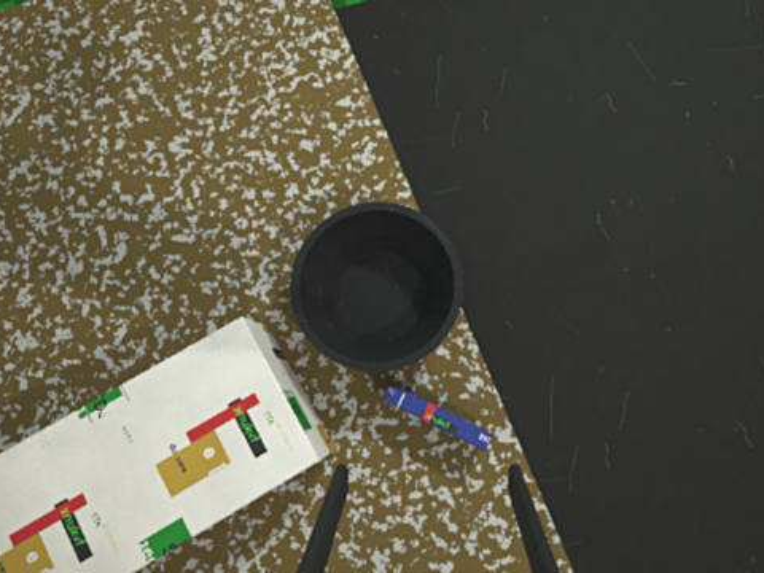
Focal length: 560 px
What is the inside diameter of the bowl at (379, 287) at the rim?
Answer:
about 82 millimeters
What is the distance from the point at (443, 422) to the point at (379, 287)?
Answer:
about 86 millimeters
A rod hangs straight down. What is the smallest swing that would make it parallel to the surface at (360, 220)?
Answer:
about 18°
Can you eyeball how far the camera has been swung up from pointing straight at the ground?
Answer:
about 11°
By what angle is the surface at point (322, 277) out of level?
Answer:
about 63°
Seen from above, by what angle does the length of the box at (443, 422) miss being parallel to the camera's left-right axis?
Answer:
about 27°
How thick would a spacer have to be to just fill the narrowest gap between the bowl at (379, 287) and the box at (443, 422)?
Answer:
about 10 millimeters
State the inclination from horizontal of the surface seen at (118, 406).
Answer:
about 0°
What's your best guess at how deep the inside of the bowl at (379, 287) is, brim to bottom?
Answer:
about 34 millimeters
